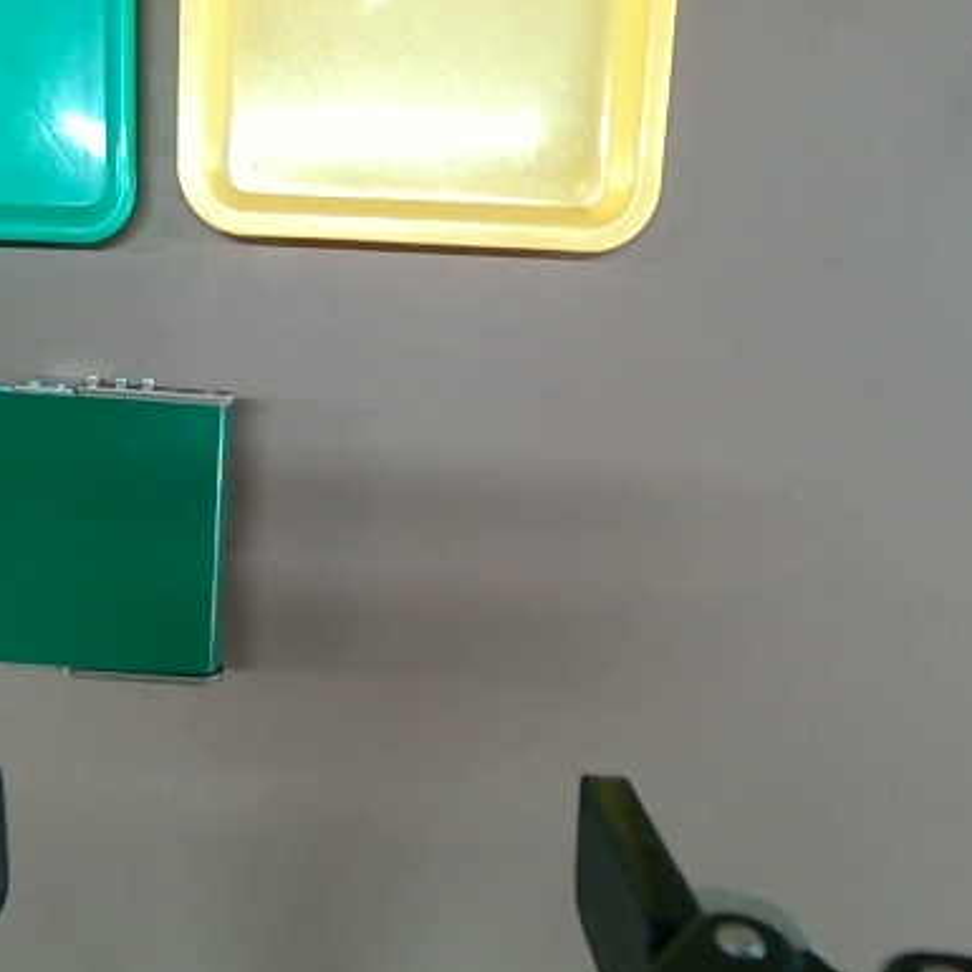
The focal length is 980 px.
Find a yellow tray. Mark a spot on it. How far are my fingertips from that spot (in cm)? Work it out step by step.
Where the fingertips would meet: at (300, 799), depth ≈ 16.4 cm
Yellow tray: at (427, 21), depth ≈ 54.3 cm
Forward = object depth - fingertip depth = 54.3 - 16.4 = 37.9 cm
Right of the fingertips ≈ 4.6 cm
Down from the fingertips ≈ -29.5 cm
Straight-line distance = √(forward² + right² + down²) = √(37.9² + 4.6² + (-29.5)²) = 48.2 cm
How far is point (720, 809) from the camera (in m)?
0.622
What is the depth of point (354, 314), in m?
0.571
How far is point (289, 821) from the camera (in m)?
0.622
